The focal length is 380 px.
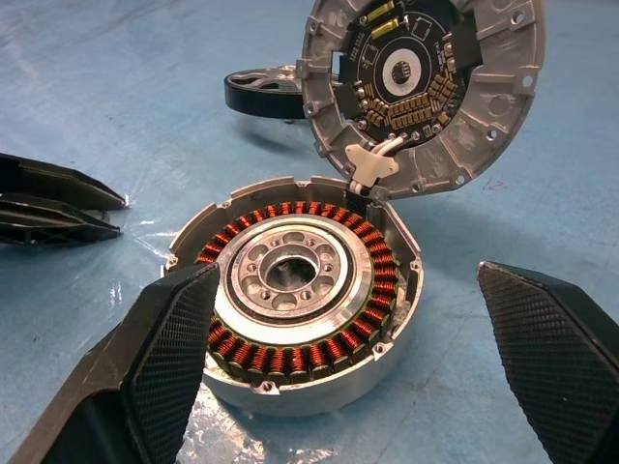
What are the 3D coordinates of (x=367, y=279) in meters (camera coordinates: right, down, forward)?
(0.022, 0.018, 0.137)

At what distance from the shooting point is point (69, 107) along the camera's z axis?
0.324 meters

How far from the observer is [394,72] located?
143 millimetres

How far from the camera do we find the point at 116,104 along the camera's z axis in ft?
1.046

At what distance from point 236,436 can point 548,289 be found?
4.41 inches

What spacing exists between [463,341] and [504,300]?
6.8cm

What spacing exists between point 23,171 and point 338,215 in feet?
0.553

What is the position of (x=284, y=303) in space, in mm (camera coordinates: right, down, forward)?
(-8, 26, 138)

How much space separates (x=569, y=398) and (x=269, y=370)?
0.263 ft

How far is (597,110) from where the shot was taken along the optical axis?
0.246 meters

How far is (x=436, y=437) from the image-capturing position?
12.8 cm

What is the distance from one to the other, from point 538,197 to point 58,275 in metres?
0.251

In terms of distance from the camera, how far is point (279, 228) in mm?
157

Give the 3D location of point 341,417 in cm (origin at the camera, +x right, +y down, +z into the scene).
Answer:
(1.3, 6.6, 13.5)

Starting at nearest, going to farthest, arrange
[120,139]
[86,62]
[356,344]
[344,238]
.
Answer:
[356,344] → [344,238] → [120,139] → [86,62]

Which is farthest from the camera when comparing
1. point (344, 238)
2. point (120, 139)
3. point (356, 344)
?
point (120, 139)

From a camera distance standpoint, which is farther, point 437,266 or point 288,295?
point 437,266

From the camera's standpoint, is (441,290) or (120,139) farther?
(120,139)

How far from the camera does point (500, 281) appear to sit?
89mm

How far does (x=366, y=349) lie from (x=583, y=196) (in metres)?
0.150

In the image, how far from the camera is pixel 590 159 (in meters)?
0.212

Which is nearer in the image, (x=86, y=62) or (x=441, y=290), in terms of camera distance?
(x=441, y=290)

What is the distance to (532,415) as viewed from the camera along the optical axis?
0.255 ft
